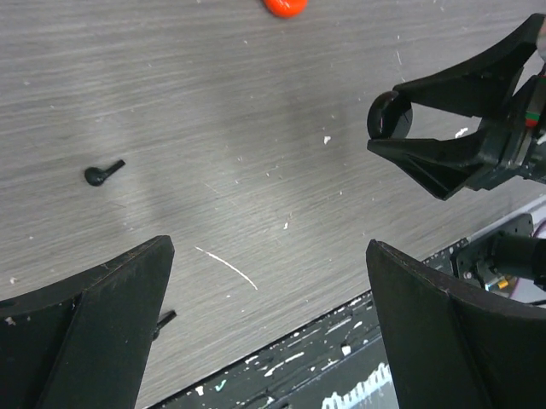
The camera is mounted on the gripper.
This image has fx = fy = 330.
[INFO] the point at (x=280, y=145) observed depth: 0.35 m
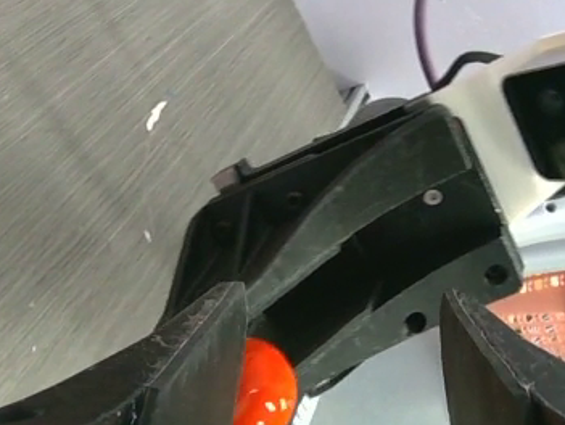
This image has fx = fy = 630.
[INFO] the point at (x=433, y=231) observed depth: 0.22 m
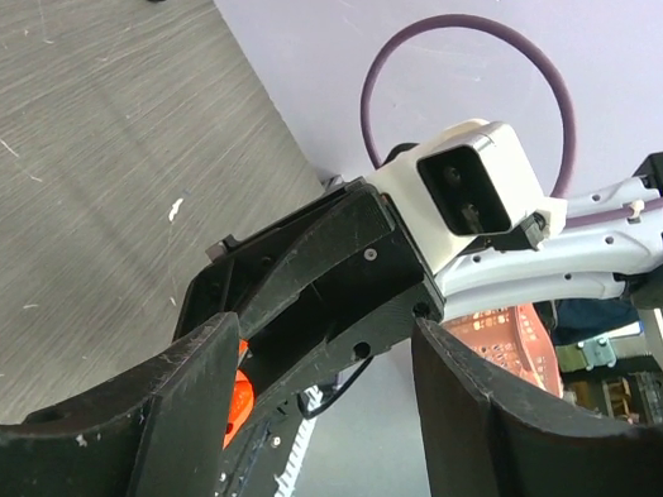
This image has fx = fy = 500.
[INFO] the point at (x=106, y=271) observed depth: 0.39 m
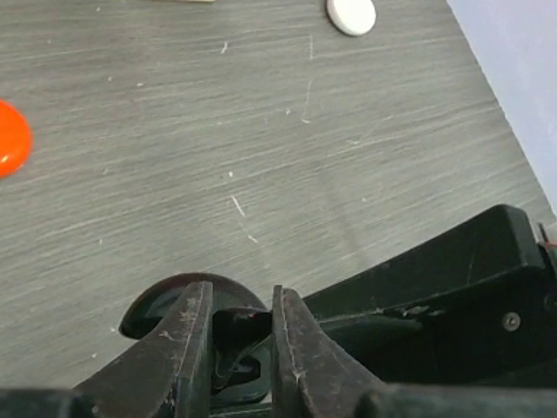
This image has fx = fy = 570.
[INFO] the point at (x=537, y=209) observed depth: 0.61 m
